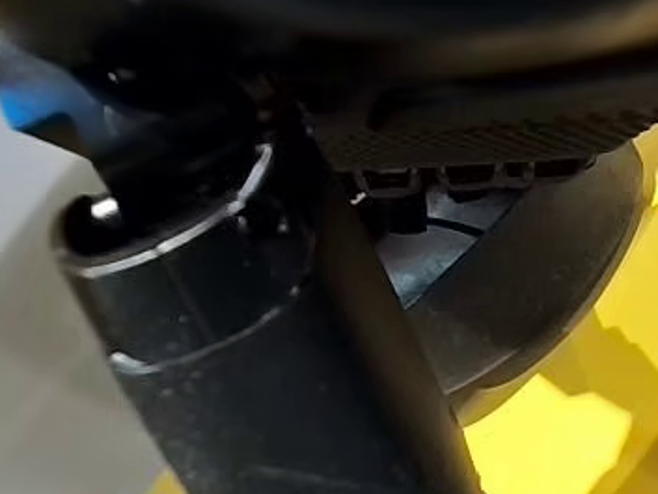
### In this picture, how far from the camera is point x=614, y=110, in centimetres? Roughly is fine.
6 cm

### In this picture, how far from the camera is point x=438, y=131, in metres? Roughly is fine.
0.06 m

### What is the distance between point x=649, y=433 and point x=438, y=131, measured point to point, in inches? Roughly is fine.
4 in

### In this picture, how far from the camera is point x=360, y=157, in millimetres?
74 mm

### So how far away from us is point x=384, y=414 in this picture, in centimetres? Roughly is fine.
6 cm

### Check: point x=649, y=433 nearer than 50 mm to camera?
no

